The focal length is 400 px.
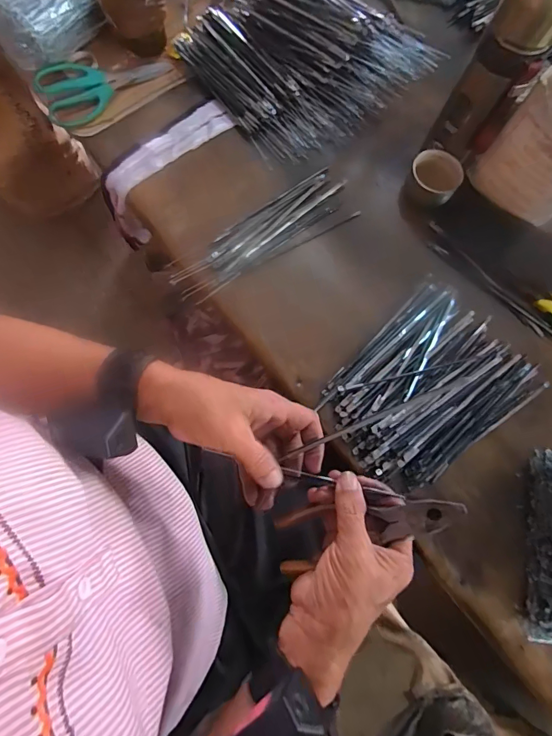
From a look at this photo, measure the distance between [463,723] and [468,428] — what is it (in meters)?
0.314

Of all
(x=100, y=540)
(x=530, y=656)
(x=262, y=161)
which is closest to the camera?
(x=100, y=540)

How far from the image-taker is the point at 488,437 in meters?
0.474

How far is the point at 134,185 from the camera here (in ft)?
1.675

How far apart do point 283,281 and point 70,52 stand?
468 millimetres

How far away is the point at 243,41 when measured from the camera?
0.501 meters

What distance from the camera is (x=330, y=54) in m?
0.475

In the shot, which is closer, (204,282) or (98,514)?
(98,514)

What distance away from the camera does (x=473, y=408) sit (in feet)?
1.470

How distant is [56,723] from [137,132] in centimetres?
60.3

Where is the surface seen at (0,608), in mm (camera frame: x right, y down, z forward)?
(-129, 108, 212)

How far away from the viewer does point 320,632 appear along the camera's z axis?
30.9cm

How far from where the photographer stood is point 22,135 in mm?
870

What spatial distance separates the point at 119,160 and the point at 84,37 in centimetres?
21.5

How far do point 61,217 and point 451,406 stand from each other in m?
1.204

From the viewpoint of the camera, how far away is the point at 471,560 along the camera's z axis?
1.497ft

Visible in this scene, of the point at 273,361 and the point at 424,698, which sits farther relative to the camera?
the point at 424,698

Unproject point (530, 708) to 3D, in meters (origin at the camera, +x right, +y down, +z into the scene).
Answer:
(0.557, 0.716, 1.002)

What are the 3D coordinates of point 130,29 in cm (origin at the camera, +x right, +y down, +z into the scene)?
(-20.4, -48.1, 49.8)

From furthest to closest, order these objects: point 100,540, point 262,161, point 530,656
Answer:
point 262,161, point 530,656, point 100,540

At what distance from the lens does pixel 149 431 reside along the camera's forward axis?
0.366 m

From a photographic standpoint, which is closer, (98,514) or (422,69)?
(98,514)

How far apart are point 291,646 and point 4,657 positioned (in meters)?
0.189
